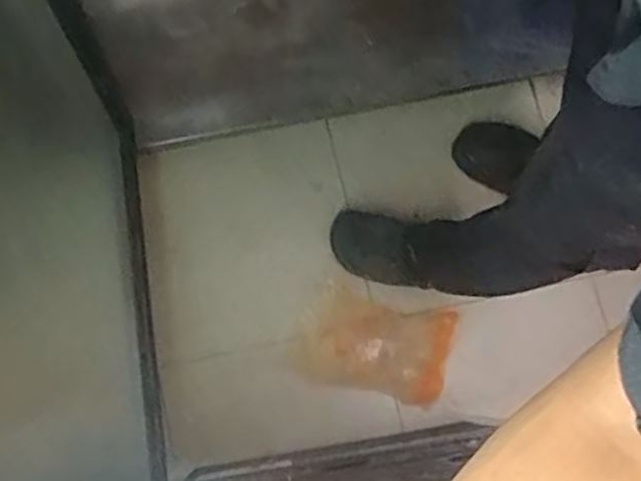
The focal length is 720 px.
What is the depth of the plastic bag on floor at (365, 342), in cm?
122.6
